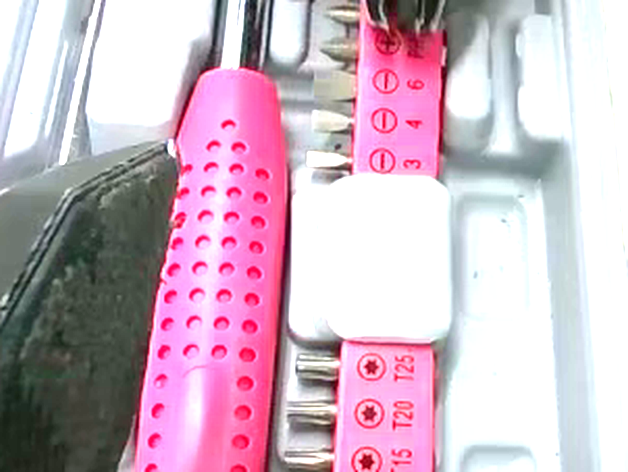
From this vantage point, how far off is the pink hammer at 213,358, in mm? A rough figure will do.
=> It's roughly 134 millimeters from the lens.
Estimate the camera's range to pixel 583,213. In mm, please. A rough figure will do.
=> 146 millimeters from the camera.
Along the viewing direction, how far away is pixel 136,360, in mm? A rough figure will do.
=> 88 millimeters or so.
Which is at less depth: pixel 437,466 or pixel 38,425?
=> Pixel 38,425 sits closer.
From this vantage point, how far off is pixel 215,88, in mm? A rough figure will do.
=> Close to 151 millimeters.
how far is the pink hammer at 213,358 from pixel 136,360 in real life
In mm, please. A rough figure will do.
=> About 47 millimeters apart.
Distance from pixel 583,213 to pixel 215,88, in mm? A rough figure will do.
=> It's about 71 millimeters.
